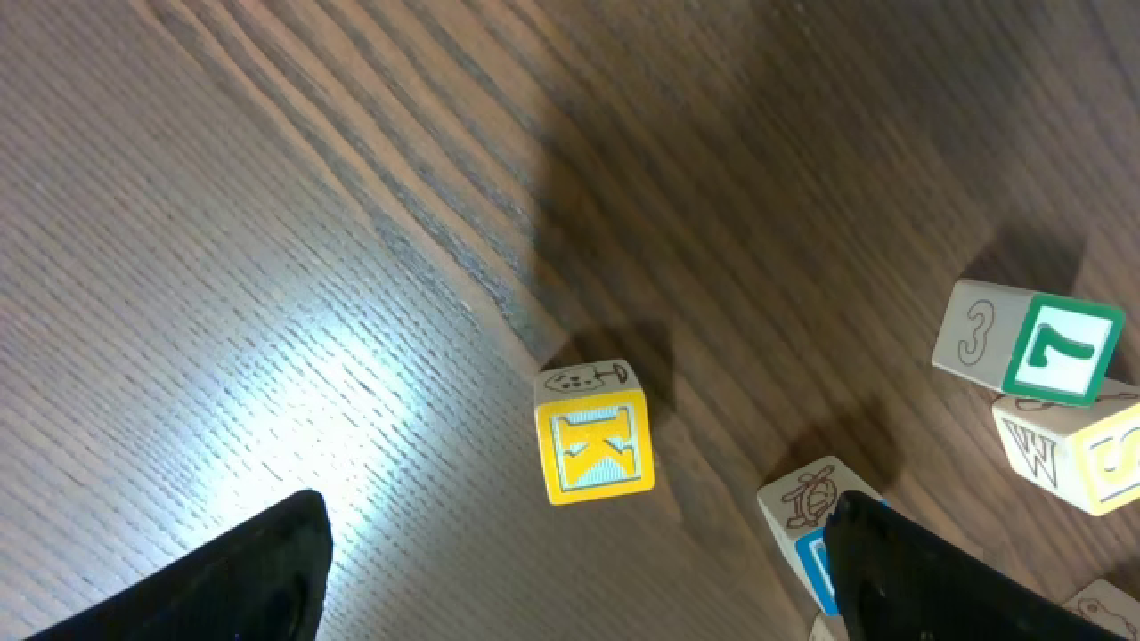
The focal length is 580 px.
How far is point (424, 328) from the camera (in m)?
0.176
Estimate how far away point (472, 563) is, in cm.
19.4
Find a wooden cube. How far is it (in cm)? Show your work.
Position in the image: (592, 415)
Opposite edges: (583, 366), (603, 498)
Apparent span = √((603 − 583)² + (498 − 366)²) = 134 px
True span ≈ 3.8 cm
Distance from the camera = focal length × true span / apparent span = 580 × 3.8 / 134 = 16.4 cm
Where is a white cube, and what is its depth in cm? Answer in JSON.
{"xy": [797, 499], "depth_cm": 18.3}
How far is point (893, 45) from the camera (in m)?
0.169
